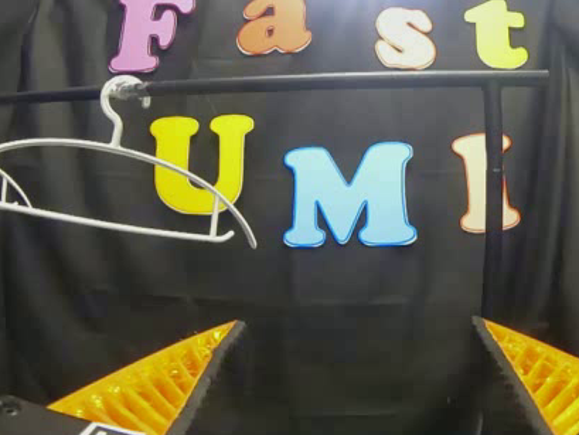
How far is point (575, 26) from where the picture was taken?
3.196ft

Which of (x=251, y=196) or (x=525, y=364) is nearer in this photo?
(x=525, y=364)

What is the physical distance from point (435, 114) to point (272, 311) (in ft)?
2.36

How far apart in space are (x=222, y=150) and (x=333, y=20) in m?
0.55

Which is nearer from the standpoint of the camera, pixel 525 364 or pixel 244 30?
pixel 525 364

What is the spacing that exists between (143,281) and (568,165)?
1.17 meters

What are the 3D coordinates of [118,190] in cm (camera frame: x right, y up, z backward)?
(-47.8, 6.7, -120.0)

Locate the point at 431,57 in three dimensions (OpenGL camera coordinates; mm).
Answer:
(395, 505, -1152)

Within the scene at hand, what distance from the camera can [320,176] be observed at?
1.15m

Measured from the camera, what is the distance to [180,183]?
46.39 inches

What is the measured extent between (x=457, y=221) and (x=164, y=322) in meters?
0.82

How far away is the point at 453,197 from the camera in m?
1.09

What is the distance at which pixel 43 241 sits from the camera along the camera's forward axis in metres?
1.18

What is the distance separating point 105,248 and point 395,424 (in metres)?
0.94

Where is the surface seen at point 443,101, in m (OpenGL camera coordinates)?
(0.411, 0.346, -1.120)

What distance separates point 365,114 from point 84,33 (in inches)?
38.89

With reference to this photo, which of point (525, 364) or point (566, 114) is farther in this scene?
point (566, 114)

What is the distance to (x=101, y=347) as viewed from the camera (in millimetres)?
1169

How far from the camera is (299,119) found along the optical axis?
1171 millimetres

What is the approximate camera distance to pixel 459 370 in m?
1.08

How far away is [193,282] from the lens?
45.74 inches
